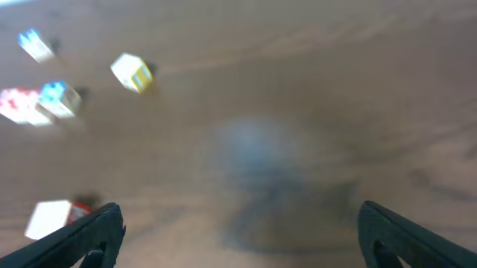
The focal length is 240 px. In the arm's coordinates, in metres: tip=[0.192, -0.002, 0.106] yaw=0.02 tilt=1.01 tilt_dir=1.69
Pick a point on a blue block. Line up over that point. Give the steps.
Blue block: at (58, 97)
Where the gripper would land: (260, 256)
Error right in the picture ≈ -0.233 m
Error up in the picture ≈ 0.171 m
Picture right, in the arm's axes = (cos(yaw), sin(yaw)) = (cos(0.02), sin(0.02)) = (1.000, 0.020)
Picture up, in the arm's axes = (-sin(yaw), cos(yaw)) = (-0.020, 1.000)
Move = error right * picture right + error up * picture up = -0.233 * (1.000, 0.020) + 0.171 * (-0.020, 1.000) = (-0.236, 0.166) m
New position = tip + move = (0.192, -0.002) + (-0.236, 0.166) = (-0.044, 0.164) m
Length of the move = sqrt((-0.236)^2 + 0.166^2) = 0.289 m
Lined up before moving (within 0.02 m)? 0.289 >= 0.02, so no
